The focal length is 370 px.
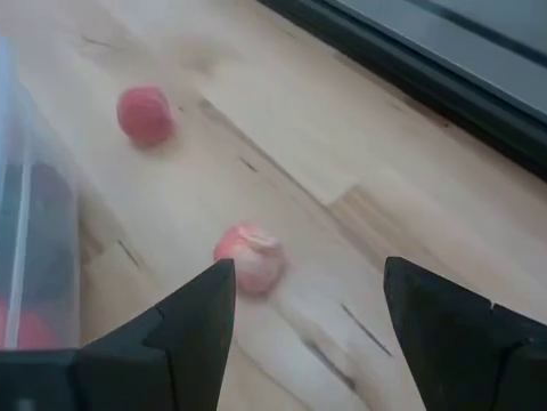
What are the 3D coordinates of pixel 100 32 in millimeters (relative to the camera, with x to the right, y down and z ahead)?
(-137, -137, 293)

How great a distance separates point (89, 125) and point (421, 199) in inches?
8.15

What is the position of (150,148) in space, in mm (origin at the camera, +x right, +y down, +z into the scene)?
(-74, -34, 224)

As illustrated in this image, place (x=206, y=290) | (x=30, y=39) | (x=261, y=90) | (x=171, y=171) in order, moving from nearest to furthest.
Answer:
(x=206, y=290), (x=171, y=171), (x=261, y=90), (x=30, y=39)

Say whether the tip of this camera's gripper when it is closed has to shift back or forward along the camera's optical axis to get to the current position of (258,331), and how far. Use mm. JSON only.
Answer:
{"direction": "forward", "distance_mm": 54}

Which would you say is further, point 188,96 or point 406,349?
point 188,96

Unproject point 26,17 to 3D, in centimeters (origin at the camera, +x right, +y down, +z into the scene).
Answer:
(-20.8, -15.8, 31.1)

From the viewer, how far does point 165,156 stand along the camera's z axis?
220mm

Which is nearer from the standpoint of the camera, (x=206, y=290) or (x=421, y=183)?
(x=206, y=290)

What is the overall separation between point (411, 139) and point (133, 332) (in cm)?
19.2

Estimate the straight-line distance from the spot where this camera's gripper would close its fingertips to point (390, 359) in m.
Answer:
0.074

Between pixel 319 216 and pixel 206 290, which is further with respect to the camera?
pixel 319 216

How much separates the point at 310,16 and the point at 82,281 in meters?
0.230

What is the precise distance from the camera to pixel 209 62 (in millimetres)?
263

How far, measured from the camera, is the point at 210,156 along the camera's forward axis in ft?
0.713

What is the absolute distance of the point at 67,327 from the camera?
6.34 inches

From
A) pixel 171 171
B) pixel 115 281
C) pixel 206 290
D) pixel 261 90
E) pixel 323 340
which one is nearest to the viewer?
pixel 206 290

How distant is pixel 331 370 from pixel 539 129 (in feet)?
0.539

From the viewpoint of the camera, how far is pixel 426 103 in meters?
0.226

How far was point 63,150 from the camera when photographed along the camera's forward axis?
0.751 ft

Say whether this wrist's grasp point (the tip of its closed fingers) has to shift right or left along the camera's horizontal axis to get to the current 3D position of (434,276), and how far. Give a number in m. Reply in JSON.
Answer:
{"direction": "right", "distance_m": 0.028}

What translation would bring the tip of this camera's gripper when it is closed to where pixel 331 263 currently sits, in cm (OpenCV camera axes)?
(1.7, 0.9, 6.9)

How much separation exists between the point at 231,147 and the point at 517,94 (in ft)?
0.537

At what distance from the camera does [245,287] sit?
0.536 ft

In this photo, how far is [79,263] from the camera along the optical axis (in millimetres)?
187

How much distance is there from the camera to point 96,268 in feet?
0.606

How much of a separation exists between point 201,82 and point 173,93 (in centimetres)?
2.0
